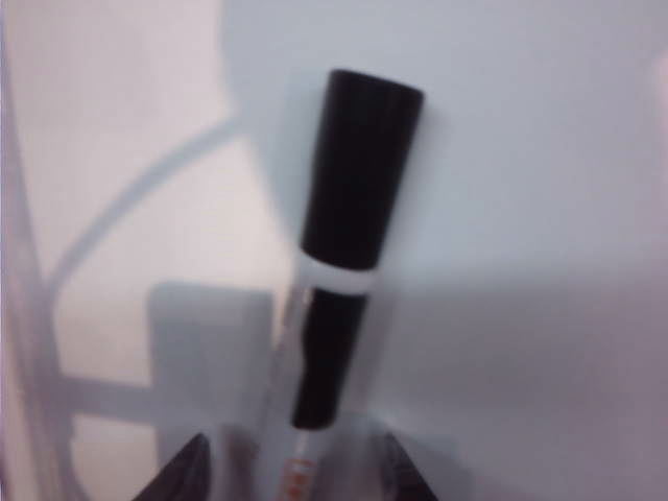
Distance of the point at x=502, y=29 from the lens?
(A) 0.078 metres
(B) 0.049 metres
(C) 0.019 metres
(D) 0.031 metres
A
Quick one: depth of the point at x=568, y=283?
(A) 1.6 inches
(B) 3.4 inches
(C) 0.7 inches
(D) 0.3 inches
B
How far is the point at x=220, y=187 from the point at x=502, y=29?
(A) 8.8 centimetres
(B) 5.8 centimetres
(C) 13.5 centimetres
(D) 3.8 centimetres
B
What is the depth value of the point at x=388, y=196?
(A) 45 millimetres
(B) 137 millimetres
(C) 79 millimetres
C
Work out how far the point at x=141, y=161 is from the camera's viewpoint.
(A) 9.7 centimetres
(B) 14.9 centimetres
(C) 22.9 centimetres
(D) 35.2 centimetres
A
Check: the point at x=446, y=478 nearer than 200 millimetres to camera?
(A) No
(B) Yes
B
